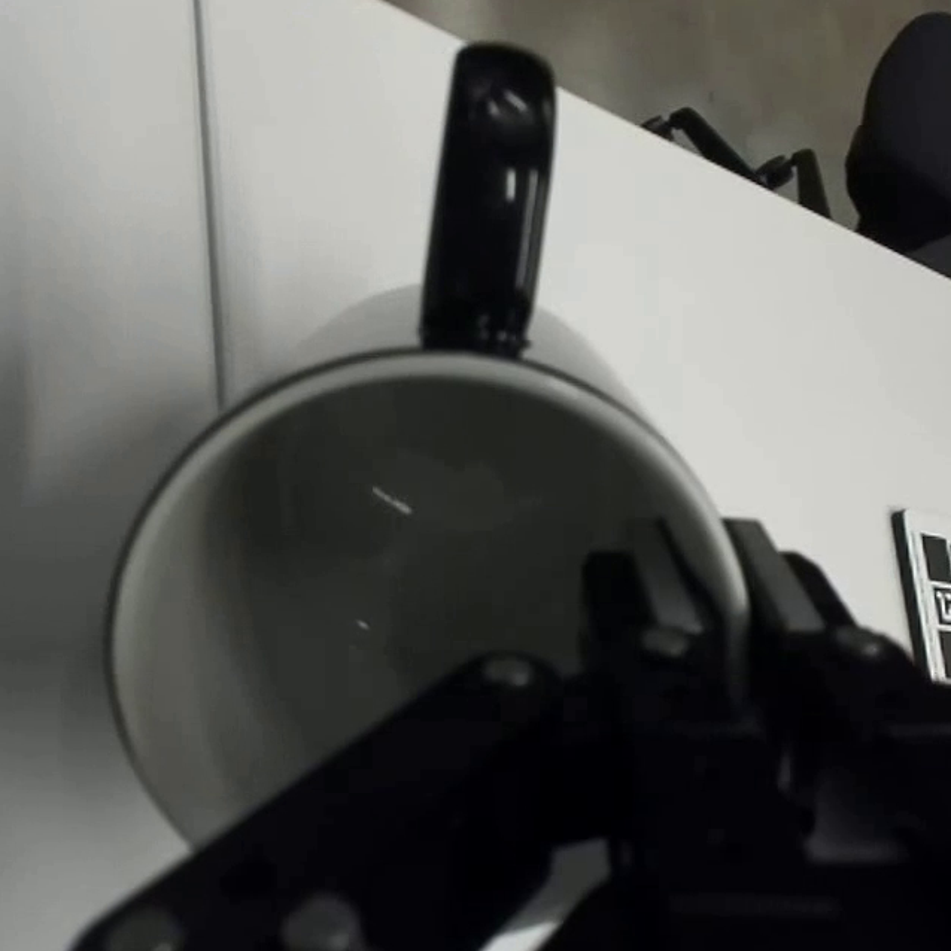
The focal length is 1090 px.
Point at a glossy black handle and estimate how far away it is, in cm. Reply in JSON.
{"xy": [501, 108], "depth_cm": 14.1}
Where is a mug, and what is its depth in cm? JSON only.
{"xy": [368, 528], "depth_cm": 21.0}
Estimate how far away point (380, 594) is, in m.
0.21
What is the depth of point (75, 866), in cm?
19.3
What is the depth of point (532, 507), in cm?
20.8
